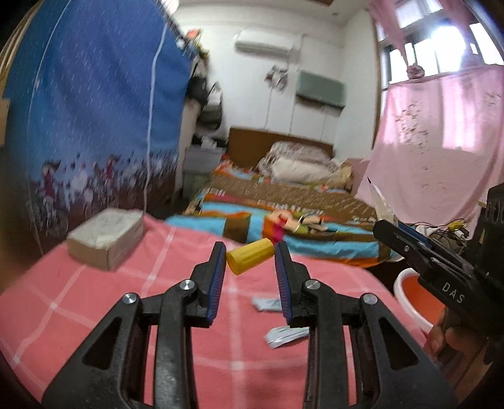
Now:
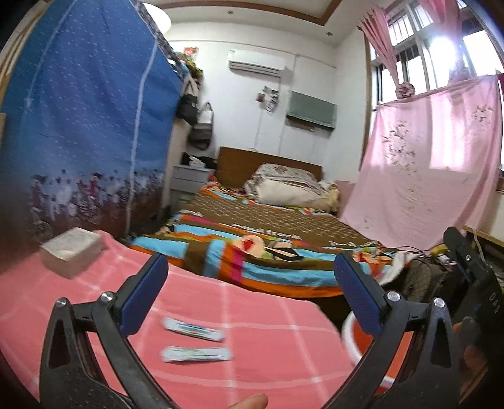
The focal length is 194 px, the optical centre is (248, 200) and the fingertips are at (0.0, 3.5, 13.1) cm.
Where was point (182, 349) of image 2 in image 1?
[285, 328]
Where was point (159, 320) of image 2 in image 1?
[248, 301]
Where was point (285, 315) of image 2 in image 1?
[353, 279]
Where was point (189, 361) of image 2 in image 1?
[297, 340]
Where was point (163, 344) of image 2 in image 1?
[262, 328]
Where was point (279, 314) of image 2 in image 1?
[348, 279]
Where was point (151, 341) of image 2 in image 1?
[249, 326]
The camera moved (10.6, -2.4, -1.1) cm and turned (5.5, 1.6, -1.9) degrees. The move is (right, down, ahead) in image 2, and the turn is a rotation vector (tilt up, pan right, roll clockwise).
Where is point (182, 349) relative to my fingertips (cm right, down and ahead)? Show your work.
In image 1: (285, 328)
Lens distortion: too large to triangulate
Depth ≈ 16.3 cm
Right of the camera ≈ -7.5 cm
Down from the camera ≈ 17.0 cm
Offset = (right, down, depth) − fingertips = (-7.5, 17.0, 16.3) − (0.0, 3.5, 13.1) = (-7.5, 13.5, 3.2) cm
If I closed now, would that point be between the fingertips? no
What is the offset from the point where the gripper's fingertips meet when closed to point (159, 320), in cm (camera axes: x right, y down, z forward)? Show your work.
In image 1: (248, 301)
Lens distortion: too large to triangulate
Depth ≈ 20.4 cm
Right of the camera ≈ -11.9 cm
Down from the camera ≈ 16.1 cm
Offset = (right, down, depth) − fingertips = (-11.9, 16.1, 20.4) − (0.0, 3.5, 13.1) = (-11.9, 12.6, 7.3) cm
If I closed now, would that point be between the fingertips? no
